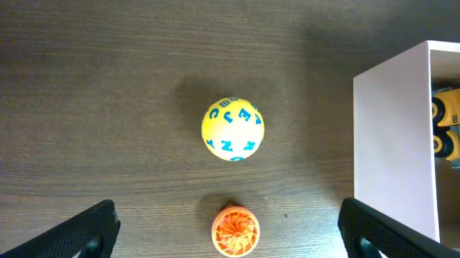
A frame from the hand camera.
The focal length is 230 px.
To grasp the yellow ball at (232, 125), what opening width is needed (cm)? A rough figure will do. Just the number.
6
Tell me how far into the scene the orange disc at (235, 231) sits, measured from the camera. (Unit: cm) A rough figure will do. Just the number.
24
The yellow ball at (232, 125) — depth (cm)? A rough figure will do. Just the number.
22
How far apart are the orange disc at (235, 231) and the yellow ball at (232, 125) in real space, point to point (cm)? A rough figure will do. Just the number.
11
